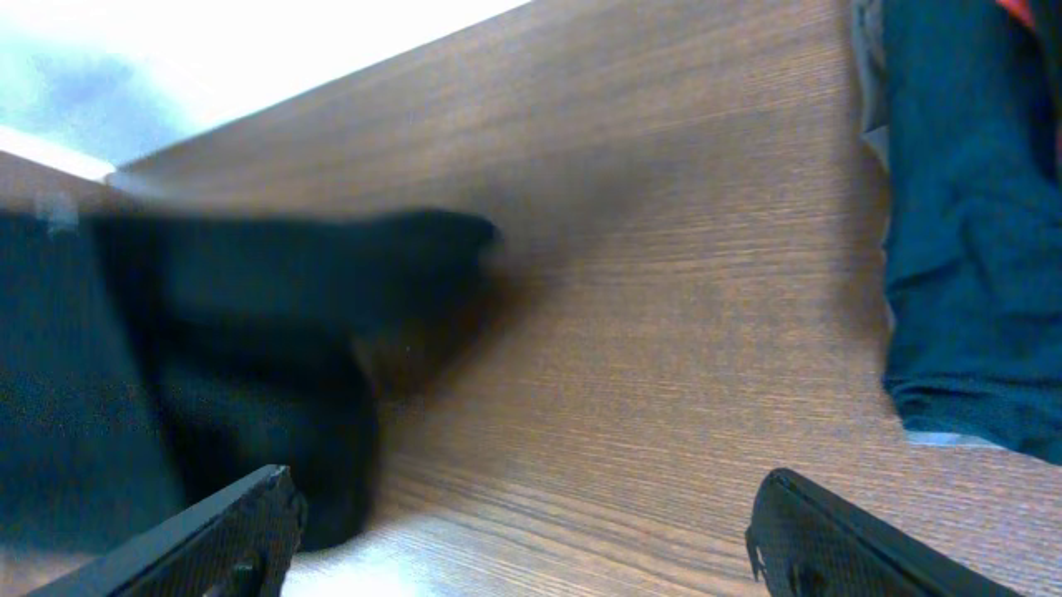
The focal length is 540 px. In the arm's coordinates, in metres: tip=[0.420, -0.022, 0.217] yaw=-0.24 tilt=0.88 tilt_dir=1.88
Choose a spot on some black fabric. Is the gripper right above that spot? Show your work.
Black fabric: at (974, 231)
Where the gripper would land: (760, 471)
Error right in the picture ~ 0.098 m
Error up in the picture ~ 0.091 m
Picture right, in the arm's axes = (cos(yaw), sin(yaw)) = (cos(-0.24), sin(-0.24)) = (0.971, -0.238)
Picture up, in the arm's axes = (-sin(yaw), cos(yaw)) = (0.238, 0.971)
Move = error right * picture right + error up * picture up = 0.098 * (0.971, -0.238) + 0.091 * (0.238, 0.971) = (0.117, 0.065) m
Target = tip + move = (0.420, -0.022) + (0.117, 0.065) = (0.537, 0.043) m
Distance to move = sqrt(0.117**2 + 0.065**2) = 0.134 m
Lined up (within 0.02 m)? 0.134 >= 0.02, so no
